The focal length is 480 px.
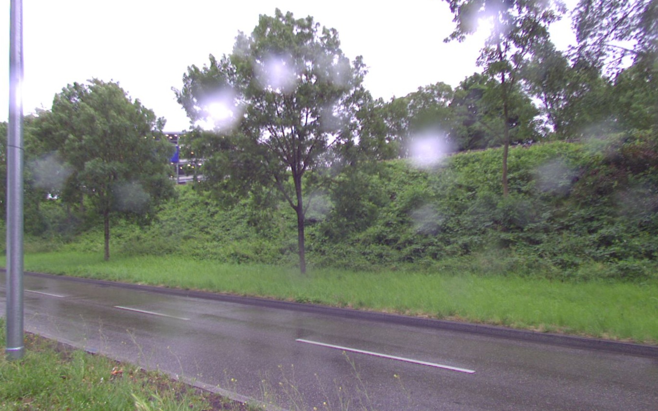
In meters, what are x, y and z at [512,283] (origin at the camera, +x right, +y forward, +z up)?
(5.33, 14.39, -2.24)

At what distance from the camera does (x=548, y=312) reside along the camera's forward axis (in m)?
9.26

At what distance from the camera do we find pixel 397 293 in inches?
528

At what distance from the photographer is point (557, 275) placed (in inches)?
575

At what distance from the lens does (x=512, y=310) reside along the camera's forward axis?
965 cm

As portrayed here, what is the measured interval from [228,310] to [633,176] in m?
15.4

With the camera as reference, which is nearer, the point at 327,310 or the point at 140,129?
the point at 327,310

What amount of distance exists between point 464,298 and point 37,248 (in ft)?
125

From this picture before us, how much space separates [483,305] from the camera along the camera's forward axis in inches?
409

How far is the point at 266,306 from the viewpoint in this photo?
40.9 ft

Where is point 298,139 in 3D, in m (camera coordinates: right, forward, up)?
(-1.11, 17.45, 2.28)

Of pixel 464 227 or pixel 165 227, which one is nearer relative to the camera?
pixel 464 227

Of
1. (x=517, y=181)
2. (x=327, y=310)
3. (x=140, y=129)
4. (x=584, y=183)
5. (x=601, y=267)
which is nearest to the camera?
(x=327, y=310)

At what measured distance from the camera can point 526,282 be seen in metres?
14.3

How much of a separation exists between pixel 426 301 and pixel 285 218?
16773 millimetres

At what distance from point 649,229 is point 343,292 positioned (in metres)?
10.9

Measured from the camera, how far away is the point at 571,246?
15708 mm

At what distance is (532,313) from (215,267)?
1525 centimetres

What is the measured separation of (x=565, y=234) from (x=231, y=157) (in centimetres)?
1207

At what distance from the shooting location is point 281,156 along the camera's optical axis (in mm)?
15227

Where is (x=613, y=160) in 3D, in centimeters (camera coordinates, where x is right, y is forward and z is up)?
(1116, 1984, 172)

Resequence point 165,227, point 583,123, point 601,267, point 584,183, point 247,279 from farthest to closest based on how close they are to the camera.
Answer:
point 583,123 → point 165,227 → point 584,183 → point 247,279 → point 601,267

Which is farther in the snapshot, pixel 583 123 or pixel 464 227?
pixel 583 123
